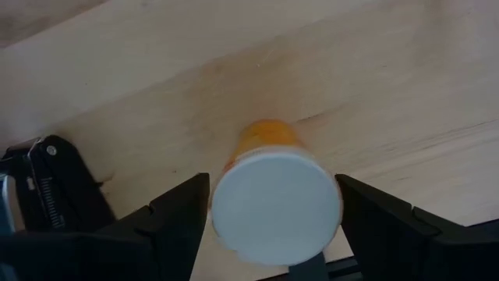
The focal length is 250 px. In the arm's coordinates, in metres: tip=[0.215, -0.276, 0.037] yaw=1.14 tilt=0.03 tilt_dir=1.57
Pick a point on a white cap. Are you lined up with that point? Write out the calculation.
White cap: pixel (277, 206)
Spot straight below the gripper: (274, 187)
Offset right in the image ≈ -0.003 m
Offset up in the image ≈ 0.012 m, after correcting for the viewing angle (in raw pixels, the point is below the landing spot)
Image right, in the arm's axes = (cos(yaw), sin(yaw)) = (cos(1.14), sin(1.14)) = (0.418, 0.909)
Image up, in the arm's axes = (-sin(yaw), cos(yaw)) = (-0.909, 0.418)
Move = offset right * image right + offset up * image up = -0.003 * (0.418, 0.909) + 0.012 * (-0.909, 0.418) = (-0.012, 0.002) m
Goal = tip + move = (0.215, -0.276) + (-0.012, 0.002) = (0.203, -0.274) m
Distance to move = sqrt((-0.012)^2 + 0.002^2) = 0.012 m
Lined up (within 0.02 m)? 0.012 < 0.02, so yes
